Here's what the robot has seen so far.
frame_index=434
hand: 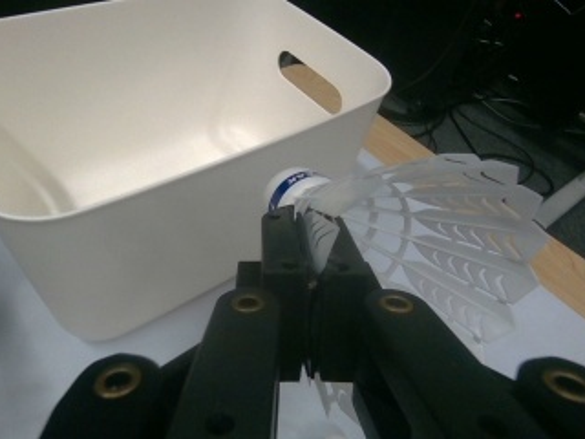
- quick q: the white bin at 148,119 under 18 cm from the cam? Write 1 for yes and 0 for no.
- 0
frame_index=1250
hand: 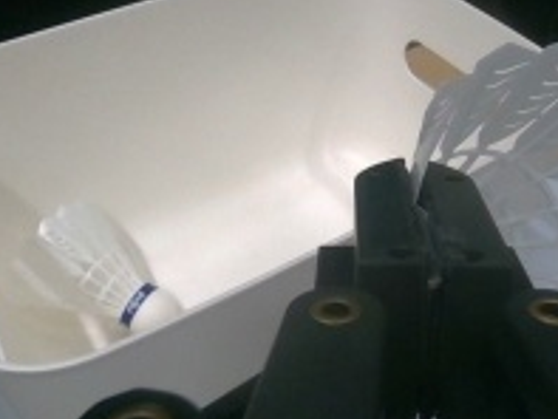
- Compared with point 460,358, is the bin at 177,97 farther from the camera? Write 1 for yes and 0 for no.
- 1
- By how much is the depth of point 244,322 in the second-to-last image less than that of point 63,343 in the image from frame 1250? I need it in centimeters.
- 26.1 cm
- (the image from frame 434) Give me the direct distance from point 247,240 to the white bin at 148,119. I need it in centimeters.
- 17.3 cm
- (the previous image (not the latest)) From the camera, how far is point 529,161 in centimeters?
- 157.8 cm
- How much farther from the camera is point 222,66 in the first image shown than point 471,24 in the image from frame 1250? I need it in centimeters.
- 7.5 cm
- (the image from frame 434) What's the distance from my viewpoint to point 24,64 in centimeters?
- 26.4 cm
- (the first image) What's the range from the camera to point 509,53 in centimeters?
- 172.2 cm
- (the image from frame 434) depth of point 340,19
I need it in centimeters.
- 141.8 cm
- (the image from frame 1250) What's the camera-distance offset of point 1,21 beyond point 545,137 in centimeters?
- 98.2 cm
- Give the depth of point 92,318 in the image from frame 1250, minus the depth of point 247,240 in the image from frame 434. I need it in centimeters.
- 6.9 cm
